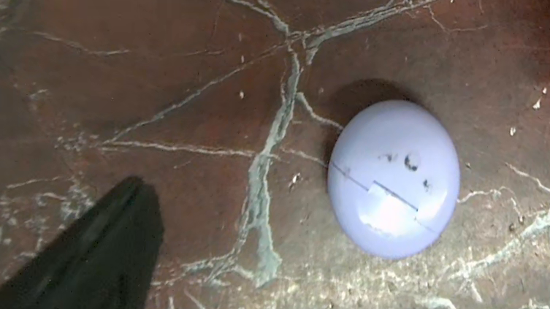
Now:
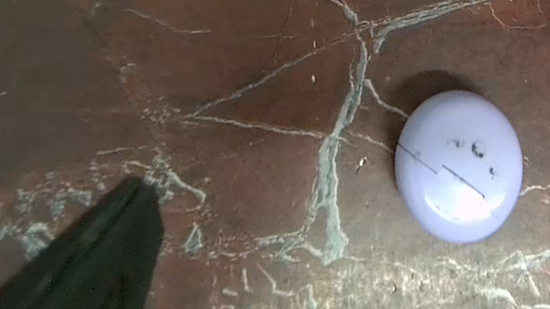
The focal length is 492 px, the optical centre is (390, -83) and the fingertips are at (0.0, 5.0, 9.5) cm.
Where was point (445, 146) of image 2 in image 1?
[377, 161]
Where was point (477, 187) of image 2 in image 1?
[410, 201]
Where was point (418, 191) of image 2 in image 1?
[350, 207]
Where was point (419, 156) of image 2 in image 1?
[349, 173]
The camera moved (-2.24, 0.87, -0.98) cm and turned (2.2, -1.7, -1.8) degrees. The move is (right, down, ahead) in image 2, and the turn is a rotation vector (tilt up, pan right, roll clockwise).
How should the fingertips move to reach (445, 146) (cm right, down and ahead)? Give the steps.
Same point in image 1: (377, 161)
Lens distortion: small
With the camera's turn undone = (377, 161) rotated by (-2.2, 1.7, 1.8) degrees = (383, 185)
Disparity in x = 383 - 445 = -62 px
Pixels from centre = 383 - 390 = -7 px
Depth = (focal length * move right - pixels from centre * move ahead) / disparity = (492 * (-2.24) - (-7) * (-0.98)) / (-62) = (-1102.08 - 6.86) / (-62) = -1108.94 / (-62) = 17.9 cm
Right of the camera ≈ 2.0 cm
Down from the camera ≈ 7.8 cm
From the fingertips = (right, down, depth) - fingertips = (2.0, 7.8, 17.9) - (0.0, 5.0, 9.5) = (2.0, 2.8, 8.4) cm
Would closing now pinch that exact spot? no
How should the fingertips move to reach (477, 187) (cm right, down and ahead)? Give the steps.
Same point in image 1: (410, 201)
Lens distortion: small
With the camera's turn undone = (410, 201) rotated by (-2.2, 1.7, 1.8) degrees = (416, 228)
Disparity in x = 416 - 477 = -61 px
Pixels from centre = 416 - 390 = 26 px
Depth = (focal length * move right - pixels from centre * move ahead) / disparity = (492 * (-2.24) - 26 * (-0.98)) / (-61) = (-1102.08 - (-25.48)) / (-61) = -1076.6 / (-61) = 17.6 cm
Right of the camera ≈ 3.1 cm
Down from the camera ≈ 9.1 cm
From the fingertips = (right, down, depth) - fingertips = (3.1, 9.1, 17.6) - (0.0, 5.0, 9.5) = (3.1, 4.1, 8.1) cm
Would closing now pinch that exact spot? no
